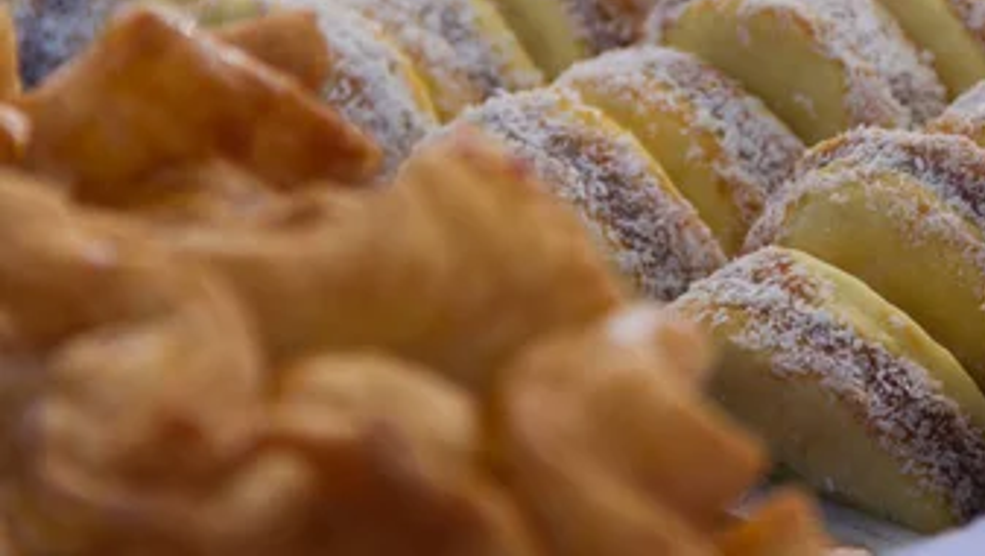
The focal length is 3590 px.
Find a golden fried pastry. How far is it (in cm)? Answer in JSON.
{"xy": [179, 115], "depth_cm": 55.0}
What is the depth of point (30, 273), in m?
0.501
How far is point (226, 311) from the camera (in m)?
0.489
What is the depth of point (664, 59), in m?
0.782
